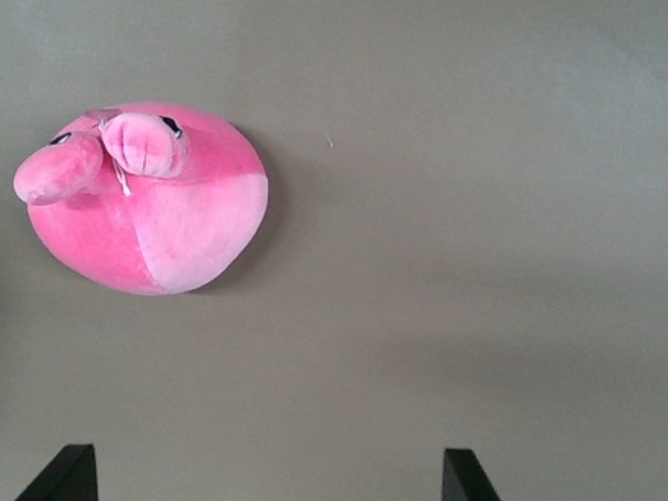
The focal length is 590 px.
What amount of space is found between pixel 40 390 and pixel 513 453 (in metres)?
0.484

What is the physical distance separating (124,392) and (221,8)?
379 mm

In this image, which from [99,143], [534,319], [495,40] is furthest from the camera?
[534,319]

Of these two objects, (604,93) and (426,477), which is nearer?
(604,93)

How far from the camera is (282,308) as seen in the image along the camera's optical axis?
1.873ft

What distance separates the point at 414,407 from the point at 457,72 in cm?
32.5

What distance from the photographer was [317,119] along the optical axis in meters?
0.537

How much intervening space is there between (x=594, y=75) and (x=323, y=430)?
1.393ft

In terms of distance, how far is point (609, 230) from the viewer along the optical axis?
1.856 ft

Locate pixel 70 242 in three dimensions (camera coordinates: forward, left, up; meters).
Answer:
(0.435, 0.198, 0.006)

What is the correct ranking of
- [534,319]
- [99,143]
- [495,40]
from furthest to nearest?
[534,319] → [495,40] → [99,143]

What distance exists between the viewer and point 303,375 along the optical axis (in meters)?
0.585

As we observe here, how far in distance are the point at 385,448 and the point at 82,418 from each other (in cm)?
30.9

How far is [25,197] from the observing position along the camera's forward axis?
1.194ft

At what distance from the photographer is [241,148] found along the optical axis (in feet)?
1.545

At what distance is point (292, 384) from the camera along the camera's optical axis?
0.586 meters

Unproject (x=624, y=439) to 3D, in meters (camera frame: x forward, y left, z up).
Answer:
(0.607, -0.297, -0.193)

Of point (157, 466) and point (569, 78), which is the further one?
point (157, 466)

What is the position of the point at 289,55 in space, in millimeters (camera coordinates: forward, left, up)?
(526, 40, 175)

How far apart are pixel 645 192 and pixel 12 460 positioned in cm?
68.3

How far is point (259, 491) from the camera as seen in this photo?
60.8 cm

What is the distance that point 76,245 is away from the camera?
1.425 ft

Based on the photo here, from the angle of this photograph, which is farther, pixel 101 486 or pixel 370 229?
pixel 101 486
